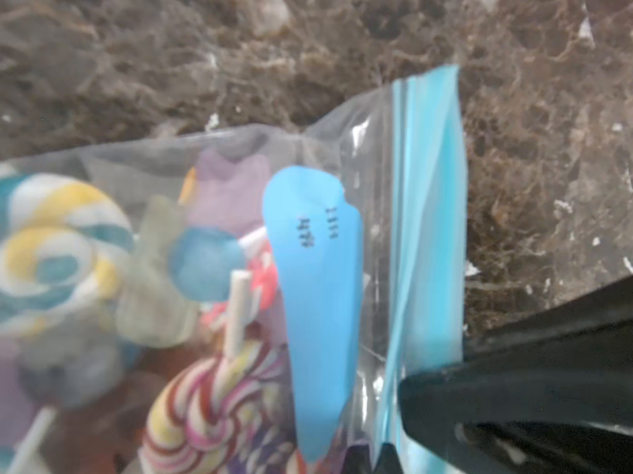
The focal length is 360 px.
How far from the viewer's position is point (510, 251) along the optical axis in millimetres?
107

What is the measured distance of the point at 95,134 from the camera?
85 millimetres

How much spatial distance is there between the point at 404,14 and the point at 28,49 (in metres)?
0.082

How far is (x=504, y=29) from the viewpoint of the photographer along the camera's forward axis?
3.93 inches

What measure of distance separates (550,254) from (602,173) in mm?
32

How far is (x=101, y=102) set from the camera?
85 mm

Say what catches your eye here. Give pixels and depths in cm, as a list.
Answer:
- counter (583,106): 10.7 cm

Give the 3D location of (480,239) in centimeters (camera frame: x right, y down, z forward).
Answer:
(5.1, 0.1, 10.5)

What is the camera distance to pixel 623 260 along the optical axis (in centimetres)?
11.7

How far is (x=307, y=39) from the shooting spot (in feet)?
0.298

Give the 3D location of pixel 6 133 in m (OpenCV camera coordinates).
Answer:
(-0.060, -0.019, 0.083)

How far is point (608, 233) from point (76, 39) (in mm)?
158

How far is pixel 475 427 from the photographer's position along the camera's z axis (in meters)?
0.076

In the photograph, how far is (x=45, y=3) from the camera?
0.269ft

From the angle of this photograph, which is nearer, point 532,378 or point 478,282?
point 532,378

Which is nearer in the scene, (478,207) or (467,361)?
(467,361)
